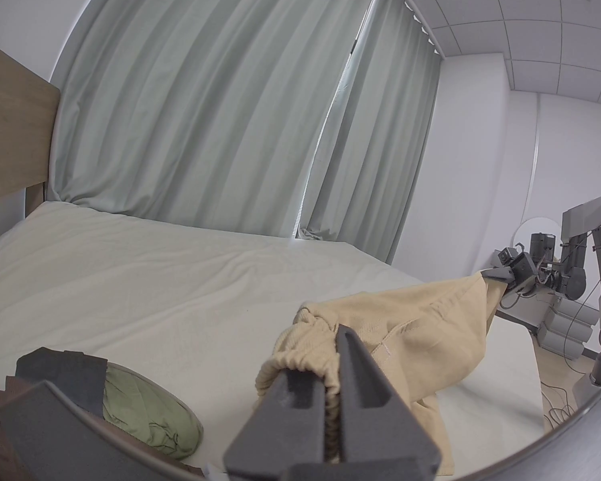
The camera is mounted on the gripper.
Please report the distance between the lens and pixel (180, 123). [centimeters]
83.3cm.
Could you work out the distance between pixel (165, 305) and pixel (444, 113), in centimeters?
Approximately 279.6cm.
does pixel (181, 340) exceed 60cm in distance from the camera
no
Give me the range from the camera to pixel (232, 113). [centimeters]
Around 94.0cm.
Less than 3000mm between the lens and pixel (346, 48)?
yes
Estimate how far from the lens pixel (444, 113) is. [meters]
Estimated at 1.739m.
